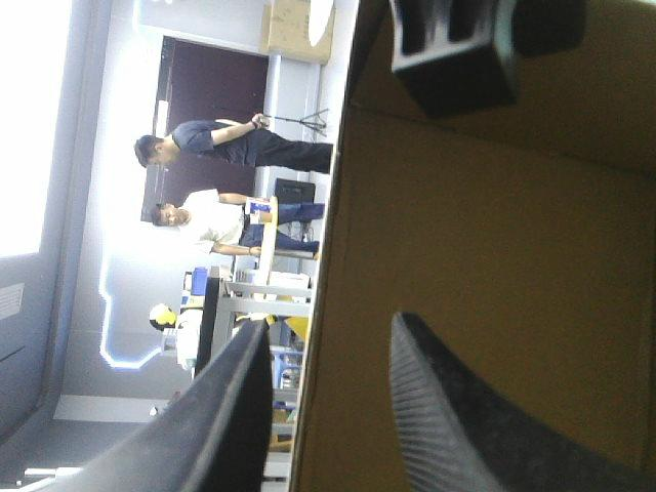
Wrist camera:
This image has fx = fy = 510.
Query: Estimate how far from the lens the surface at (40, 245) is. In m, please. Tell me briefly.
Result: The depth of the surface at (40, 245) is 4.28 m.
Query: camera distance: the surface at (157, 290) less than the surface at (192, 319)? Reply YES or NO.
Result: NO.
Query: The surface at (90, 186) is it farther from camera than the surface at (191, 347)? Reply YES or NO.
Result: YES.
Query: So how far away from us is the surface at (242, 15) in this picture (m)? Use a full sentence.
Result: Looking through the camera, the surface at (242, 15) is about 5.48 m away.
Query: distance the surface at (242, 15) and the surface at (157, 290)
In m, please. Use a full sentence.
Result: In the real scene, the surface at (242, 15) and the surface at (157, 290) are separated by 3.03 m, point to point.
